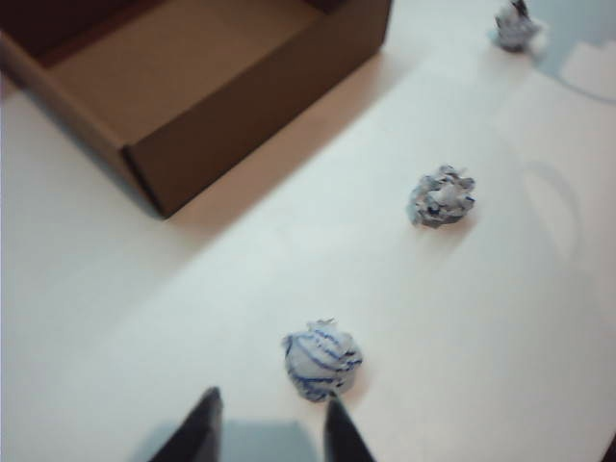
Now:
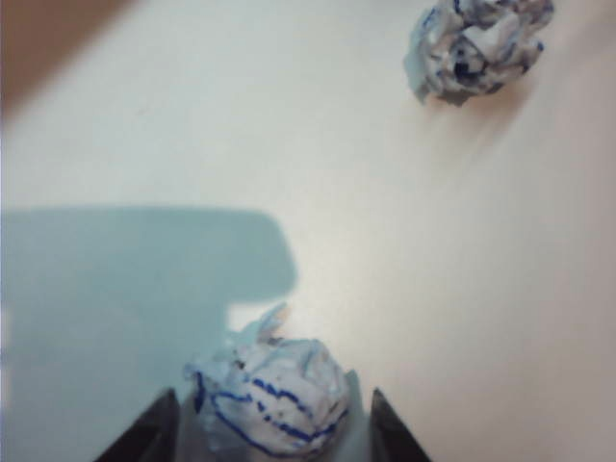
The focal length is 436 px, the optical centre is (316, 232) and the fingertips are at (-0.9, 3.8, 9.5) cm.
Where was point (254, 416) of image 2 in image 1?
[314, 344]
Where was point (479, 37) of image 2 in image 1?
[434, 194]
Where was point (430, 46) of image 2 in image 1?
[414, 199]
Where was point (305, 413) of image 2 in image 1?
[337, 345]
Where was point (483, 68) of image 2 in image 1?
[439, 208]
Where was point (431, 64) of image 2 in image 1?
[416, 207]
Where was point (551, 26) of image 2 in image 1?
[476, 189]
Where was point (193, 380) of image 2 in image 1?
[286, 344]
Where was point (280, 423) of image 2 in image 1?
[325, 349]
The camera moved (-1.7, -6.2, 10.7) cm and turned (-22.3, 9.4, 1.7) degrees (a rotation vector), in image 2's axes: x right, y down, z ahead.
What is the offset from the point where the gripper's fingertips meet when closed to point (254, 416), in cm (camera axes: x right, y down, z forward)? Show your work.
Same point in image 1: (314, 344)
Lens distortion: small
Without the rotation = (314, 344) rotated by (22.3, -9.4, -1.7) degrees = (243, 173)
Shift in y = 173 − 416 = -243 px
Pixels from centre = 173 − 232 = -59 px
Depth = (focal length × move down − pixels from centre × move ahead) / shift = (436 × (-6.2) − (-59) × 10.7) / (-243) = (-2703.2 − (-631.3)) / (-243) = -2071.9 / (-243) = 8.5 cm
Right of the camera = (x − centre x) × depth / focal length = (254 − 316) × 8.5 / 436 = -1.2 cm
Down from the camera = (y − centre y) × depth / focal length = (416 − 232) × 8.5 / 436 = 3.6 cm
From the fingertips = (right, down, depth) − fingertips = (-1.2, 3.6, 8.5) − (-0.9, 3.8, 9.5) = (-0.3, -0.2, -1.0) cm
Would the fingertips close on that exact spot? yes
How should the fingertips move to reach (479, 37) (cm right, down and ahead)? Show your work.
Same point in image 1: (434, 194)
Lens distortion: small
Without the rotation = (434, 194) rotated by (22.3, -9.4, -1.7) degrees = (364, 8)
Shift in x = 364 − 479 = -115 px
Pixels from centre = 364 − 316 = 48 px
Depth = (focal length × move right − pixels from centre × move ahead) / shift = (436 × (-1.7) − 48 × 10.7) / (-115) = (-741.2 − 513.6) / (-115) = -1254.8 / (-115) = 10.9 cm
Right of the camera = (x − centre x) × depth / focal length = (479 − 316) × 10.9 / 436 = 4.1 cm
Down from the camera = (y − centre y) × depth / focal length = (37 − 232) × 10.9 / 436 = -4.9 cm
From the fingertips = (right, down, depth) − fingertips = (4.1, -4.9, 10.9) − (-0.9, 3.8, 9.5) = (5.0, -8.7, 1.4) cm
Would the fingertips close on that exact spot? no
